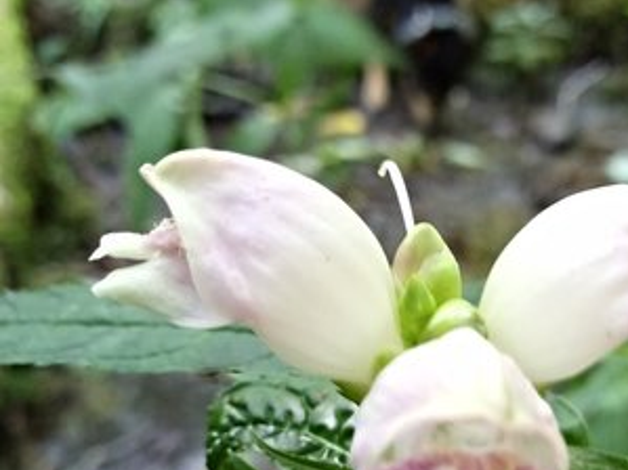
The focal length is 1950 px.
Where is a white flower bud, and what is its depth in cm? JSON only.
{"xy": [261, 263], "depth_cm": 18.5}
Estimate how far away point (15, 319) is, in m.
0.207
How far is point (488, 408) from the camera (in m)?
0.169
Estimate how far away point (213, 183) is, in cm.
18.4
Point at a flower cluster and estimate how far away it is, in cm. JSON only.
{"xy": [421, 326], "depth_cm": 19.1}
